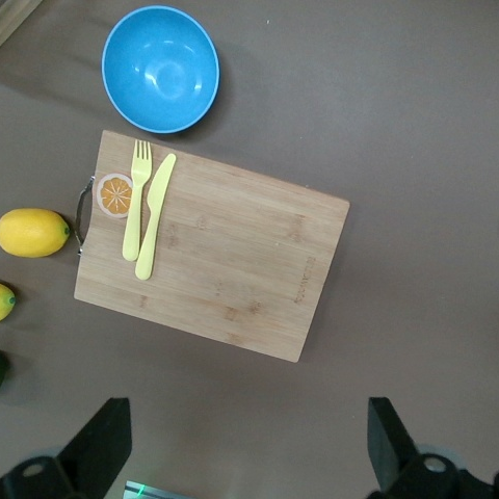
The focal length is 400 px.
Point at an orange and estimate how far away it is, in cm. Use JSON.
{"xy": [113, 189], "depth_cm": 52.8}
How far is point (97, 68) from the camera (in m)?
0.508
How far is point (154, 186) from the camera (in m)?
0.524
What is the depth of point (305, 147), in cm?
51.9
